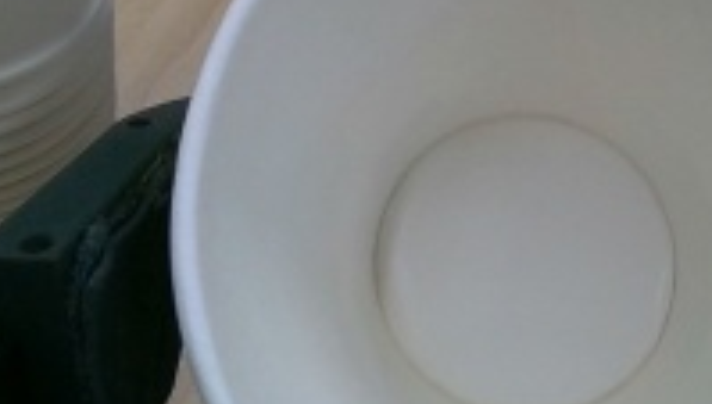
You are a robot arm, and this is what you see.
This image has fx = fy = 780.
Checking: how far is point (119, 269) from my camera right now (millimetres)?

70 millimetres

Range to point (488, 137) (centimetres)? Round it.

11 centimetres

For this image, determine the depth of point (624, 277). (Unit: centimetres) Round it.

11 centimetres

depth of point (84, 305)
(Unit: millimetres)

67 millimetres

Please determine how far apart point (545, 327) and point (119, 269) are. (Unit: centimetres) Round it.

6 centimetres

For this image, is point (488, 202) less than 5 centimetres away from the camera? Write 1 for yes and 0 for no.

0

